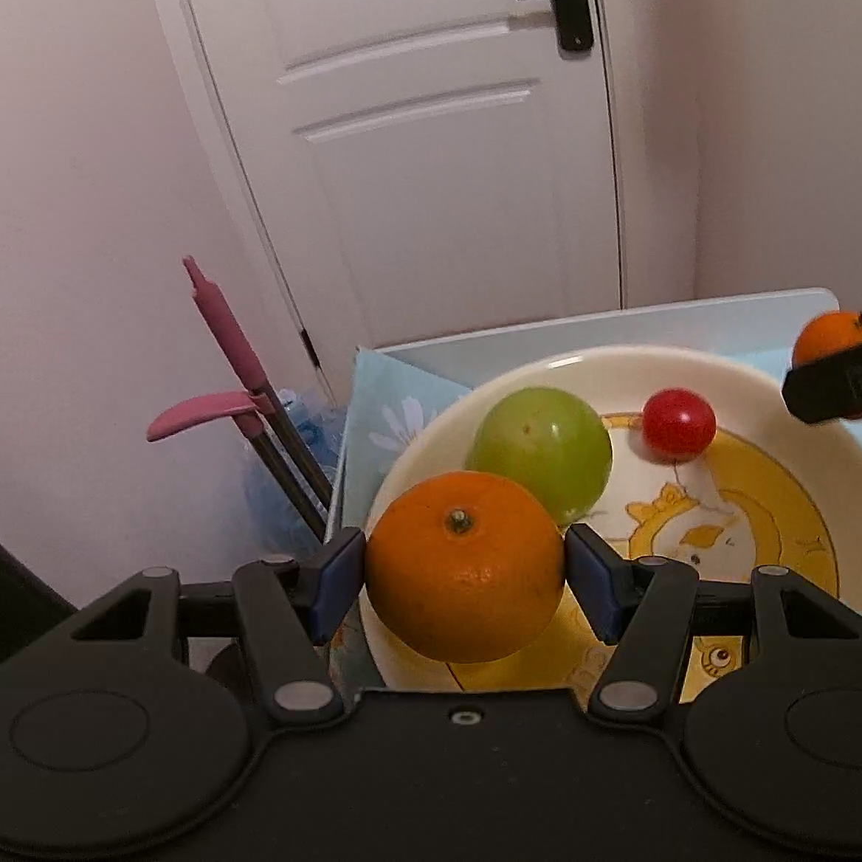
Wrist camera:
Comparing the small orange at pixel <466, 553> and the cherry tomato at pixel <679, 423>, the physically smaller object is the cherry tomato.
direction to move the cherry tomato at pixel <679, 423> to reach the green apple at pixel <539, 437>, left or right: left
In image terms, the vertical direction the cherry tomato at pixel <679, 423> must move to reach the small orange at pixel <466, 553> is down.
